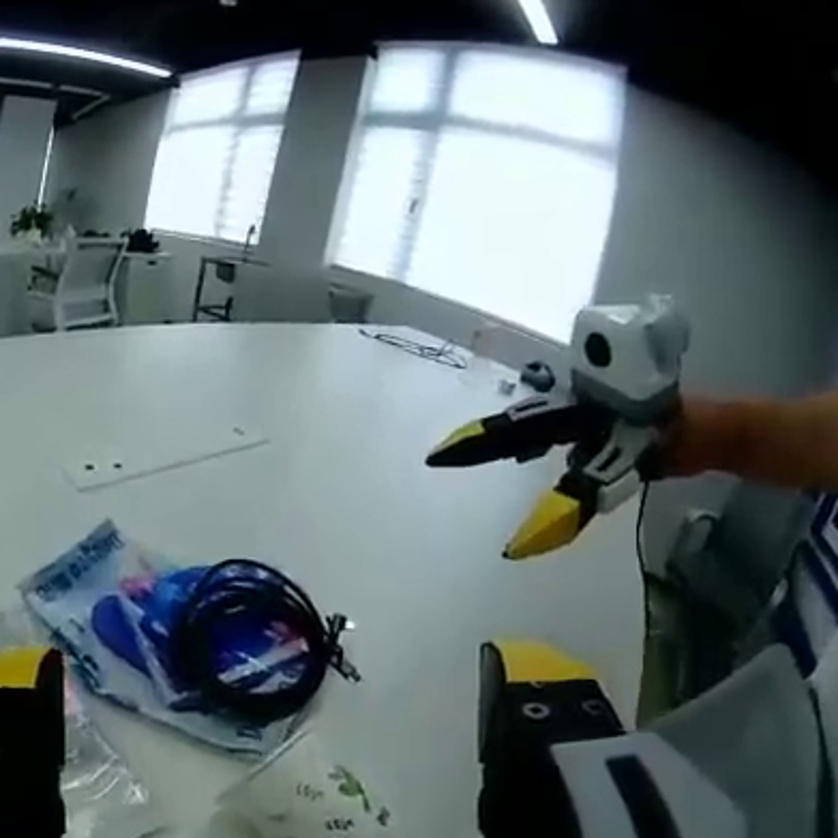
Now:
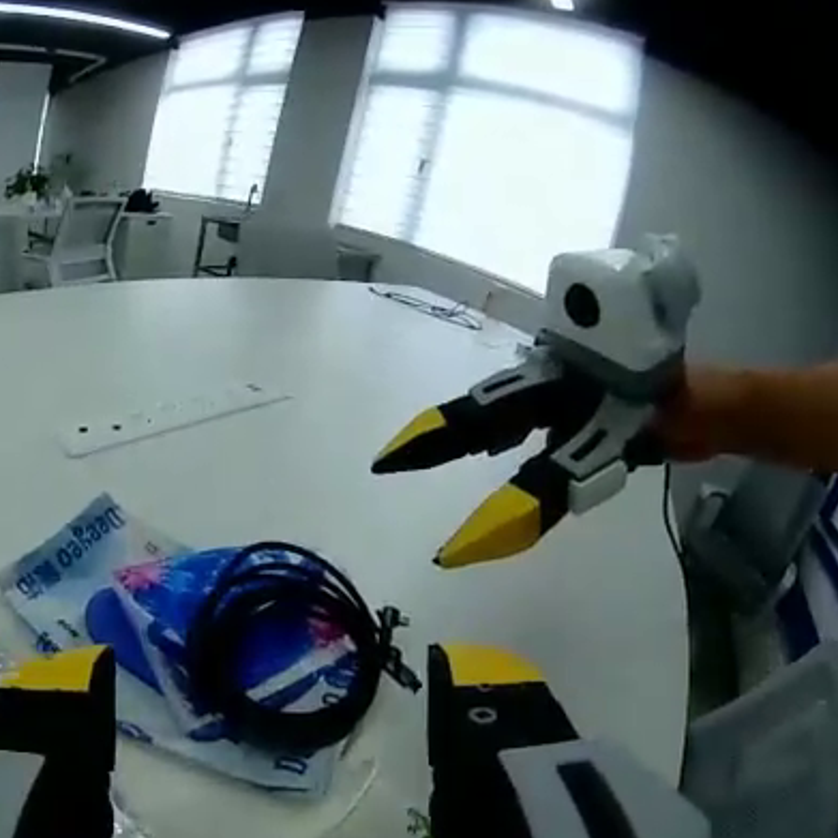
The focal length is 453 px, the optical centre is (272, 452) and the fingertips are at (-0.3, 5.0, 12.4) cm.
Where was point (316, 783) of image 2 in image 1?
[268, 747]
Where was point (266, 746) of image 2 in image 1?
[230, 718]
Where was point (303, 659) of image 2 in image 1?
[265, 653]
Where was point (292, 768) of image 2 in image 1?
[250, 735]
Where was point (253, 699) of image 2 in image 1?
[223, 681]
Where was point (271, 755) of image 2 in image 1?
[233, 724]
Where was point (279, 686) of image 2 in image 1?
[244, 673]
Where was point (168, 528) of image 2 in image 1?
[161, 549]
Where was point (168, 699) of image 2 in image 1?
[154, 679]
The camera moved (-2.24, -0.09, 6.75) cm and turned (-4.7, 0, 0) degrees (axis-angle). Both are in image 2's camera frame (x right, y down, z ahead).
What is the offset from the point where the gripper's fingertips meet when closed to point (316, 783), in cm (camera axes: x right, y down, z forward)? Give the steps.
Match in image 1: (268, 747)
Lens distortion: too large to triangulate
Depth ≈ 16.8 cm
Right of the camera ≈ 2.0 cm
Down from the camera ≈ 15.3 cm
From the fingertips = (right, down, depth) − fingertips = (2.0, 15.3, 16.8) − (-0.3, 5.0, 12.4) = (2.3, 10.3, 4.4) cm
Between the fingers? no
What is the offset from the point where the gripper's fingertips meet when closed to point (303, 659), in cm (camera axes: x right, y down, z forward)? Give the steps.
Match in image 1: (265, 653)
Lens distortion: small
Without the rotation = (265, 653) rotated by (4.7, 0, 0) degrees = (265, 610)
Disparity in y = 610 − 659 = -49 px
Pixels from centre = 610 − 452 = 158 px
Depth = (focal length × move down − pixels from centre × move ahead) / disparity = (453 × (-0.09) − 158 × 6.75) / (-49) = (-40.77 − 1066.5) / (-49) = -1107.27 / (-49) = 22.6 cm
Right of the camera ≈ 1.7 cm
Down from the camera ≈ 11.2 cm
From the fingertips = (right, down, depth) − fingertips = (1.7, 11.2, 22.6) − (-0.3, 5.0, 12.4) = (2.0, 6.2, 10.2) cm
Between the fingers? no
